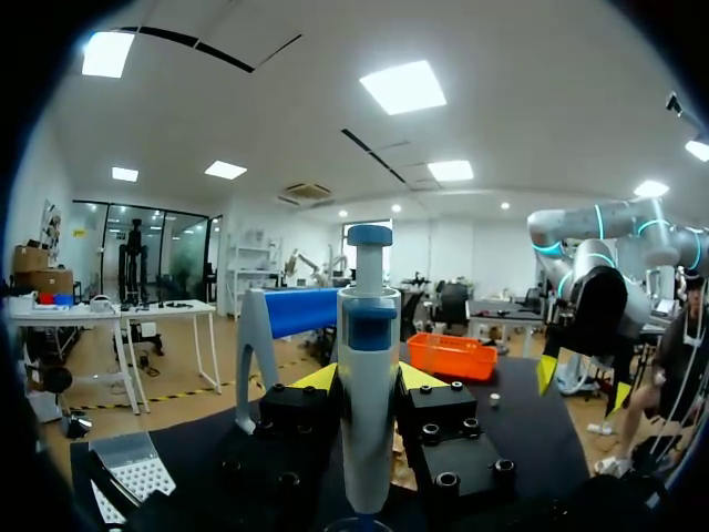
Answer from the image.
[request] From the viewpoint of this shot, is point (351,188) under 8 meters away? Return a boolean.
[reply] true
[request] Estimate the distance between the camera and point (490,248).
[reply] The camera depth at point (490,248) is 4.87 meters.
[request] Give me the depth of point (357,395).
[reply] In this image, the depth of point (357,395) is roughly 0.08 meters.
